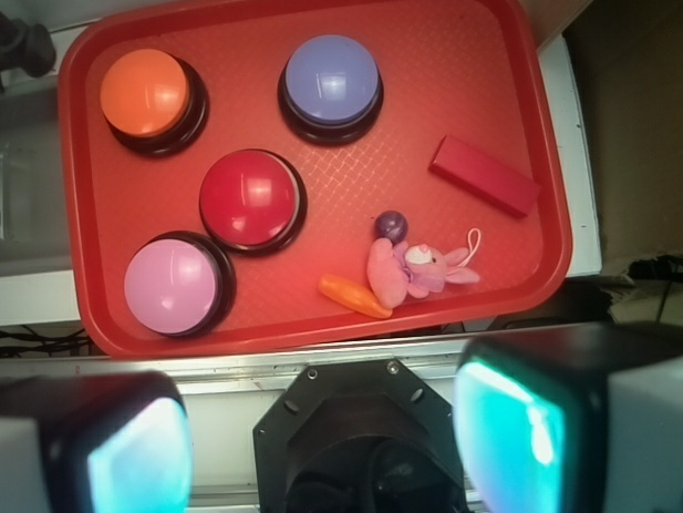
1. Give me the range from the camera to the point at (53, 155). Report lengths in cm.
29.7 cm.
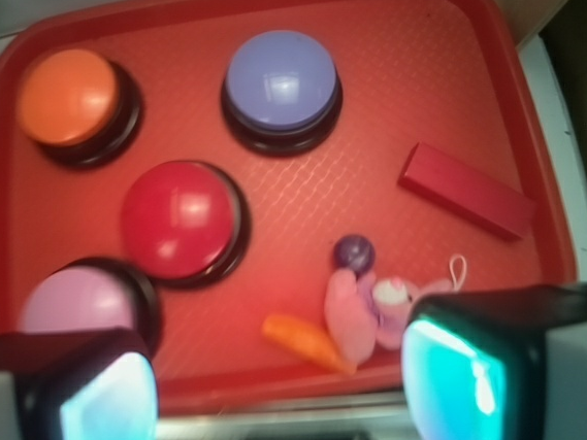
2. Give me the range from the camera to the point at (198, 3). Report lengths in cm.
25.7 cm.
